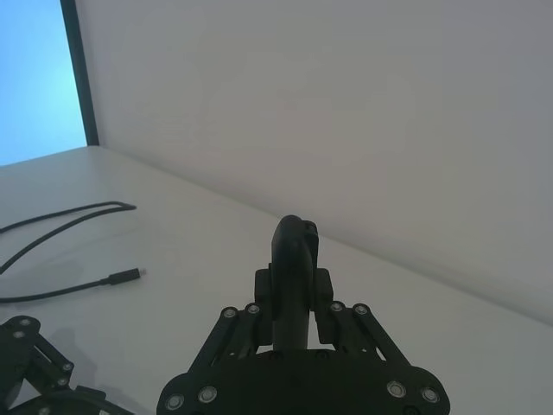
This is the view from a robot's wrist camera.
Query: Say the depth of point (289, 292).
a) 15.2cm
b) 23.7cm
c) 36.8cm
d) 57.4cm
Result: a) 15.2cm
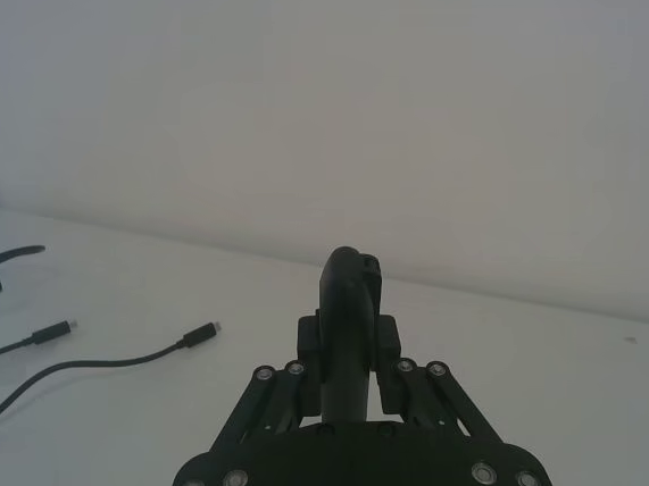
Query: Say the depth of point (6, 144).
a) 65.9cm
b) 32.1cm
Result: a) 65.9cm
